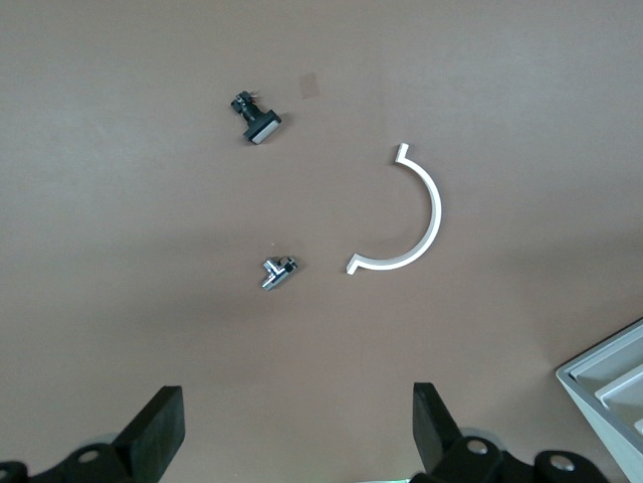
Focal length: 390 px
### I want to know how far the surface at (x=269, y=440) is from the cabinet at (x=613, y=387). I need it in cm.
50.9 cm

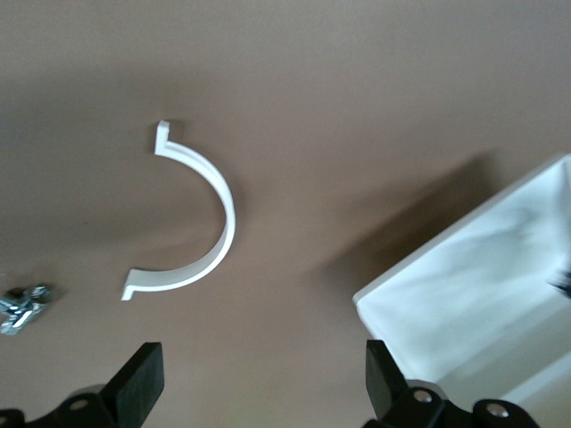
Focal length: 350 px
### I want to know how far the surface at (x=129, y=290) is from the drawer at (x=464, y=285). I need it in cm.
37.1 cm

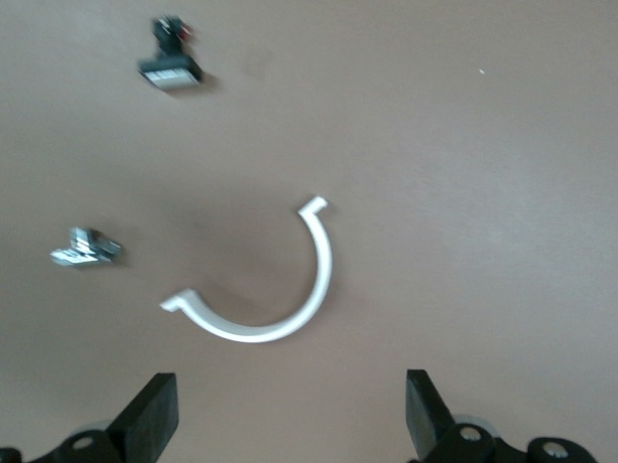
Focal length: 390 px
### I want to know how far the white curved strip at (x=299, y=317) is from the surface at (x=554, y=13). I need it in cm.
37.3 cm

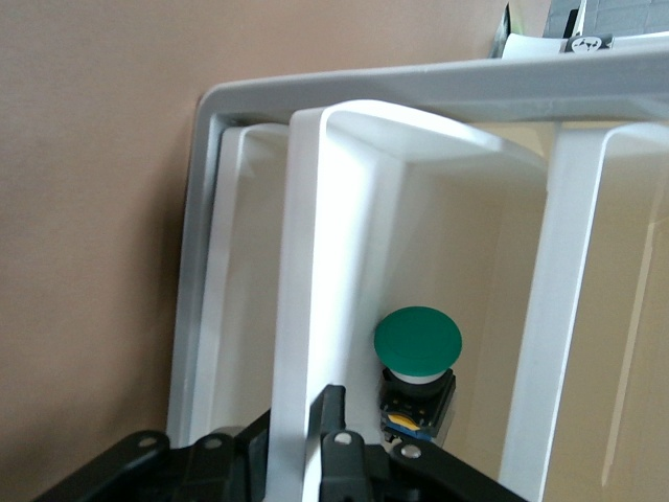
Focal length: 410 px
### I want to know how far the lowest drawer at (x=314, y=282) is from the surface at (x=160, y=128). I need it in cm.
10.3 cm

